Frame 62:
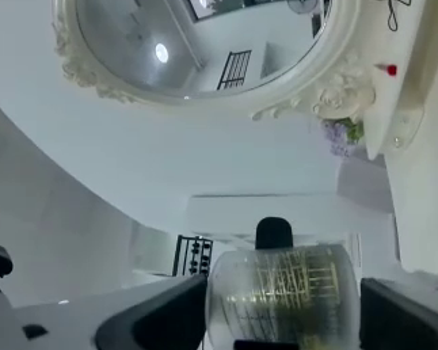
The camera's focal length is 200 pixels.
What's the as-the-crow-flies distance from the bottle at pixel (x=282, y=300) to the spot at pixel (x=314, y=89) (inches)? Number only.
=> 18.7
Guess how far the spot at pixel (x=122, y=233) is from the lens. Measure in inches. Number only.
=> 172.6
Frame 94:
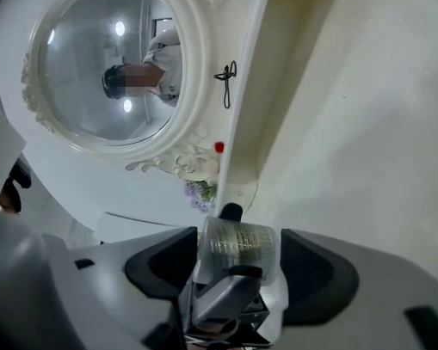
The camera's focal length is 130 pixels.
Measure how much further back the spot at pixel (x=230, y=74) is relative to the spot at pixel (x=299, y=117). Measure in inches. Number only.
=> 0.9
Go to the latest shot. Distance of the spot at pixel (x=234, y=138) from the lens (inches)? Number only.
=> 7.2
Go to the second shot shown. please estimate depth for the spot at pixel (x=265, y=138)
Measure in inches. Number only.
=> 10.4
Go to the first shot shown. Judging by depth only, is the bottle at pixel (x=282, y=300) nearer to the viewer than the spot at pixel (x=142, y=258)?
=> Yes.
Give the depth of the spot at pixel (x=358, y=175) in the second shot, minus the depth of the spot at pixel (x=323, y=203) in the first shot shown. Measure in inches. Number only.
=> -38.4
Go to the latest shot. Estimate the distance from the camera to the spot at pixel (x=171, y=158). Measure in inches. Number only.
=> 14.7
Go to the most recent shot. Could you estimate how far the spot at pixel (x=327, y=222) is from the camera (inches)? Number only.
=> 4.1
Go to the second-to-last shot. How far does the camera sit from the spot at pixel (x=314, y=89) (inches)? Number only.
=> 16.7
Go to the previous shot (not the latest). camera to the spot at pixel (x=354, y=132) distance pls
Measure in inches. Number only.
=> 18.7
